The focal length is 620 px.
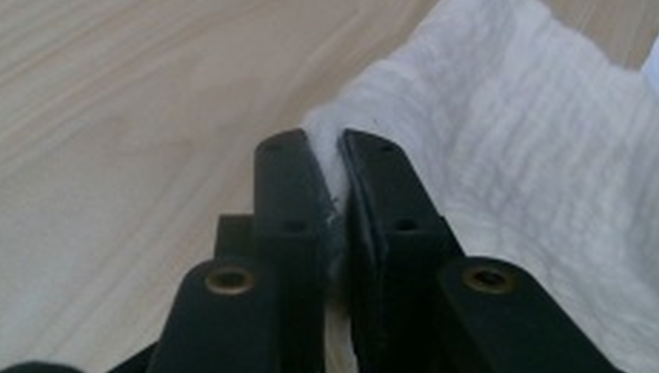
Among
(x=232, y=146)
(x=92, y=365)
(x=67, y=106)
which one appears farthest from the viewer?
(x=232, y=146)

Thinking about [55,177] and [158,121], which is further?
[158,121]

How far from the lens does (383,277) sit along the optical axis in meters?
0.077

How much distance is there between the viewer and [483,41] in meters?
0.271

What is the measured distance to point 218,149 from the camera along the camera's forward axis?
0.670ft

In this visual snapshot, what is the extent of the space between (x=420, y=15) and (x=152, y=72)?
0.139m

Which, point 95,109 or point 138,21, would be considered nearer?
point 95,109

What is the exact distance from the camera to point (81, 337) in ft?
0.517

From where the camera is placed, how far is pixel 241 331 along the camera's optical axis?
0.063 m

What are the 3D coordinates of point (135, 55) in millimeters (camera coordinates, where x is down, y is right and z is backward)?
(-46, -68, -207)

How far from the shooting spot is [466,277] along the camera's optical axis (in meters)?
0.074

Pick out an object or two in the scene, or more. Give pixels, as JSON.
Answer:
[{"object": "cloth", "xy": [546, 143]}]

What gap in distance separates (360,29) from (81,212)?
5.80 inches

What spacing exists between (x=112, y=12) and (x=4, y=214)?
0.087m

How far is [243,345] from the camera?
0.201 ft

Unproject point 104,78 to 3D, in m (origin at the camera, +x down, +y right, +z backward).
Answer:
(-0.036, -0.075, -0.197)

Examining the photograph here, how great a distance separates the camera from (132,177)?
0.185 metres

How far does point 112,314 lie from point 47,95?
0.240 feet
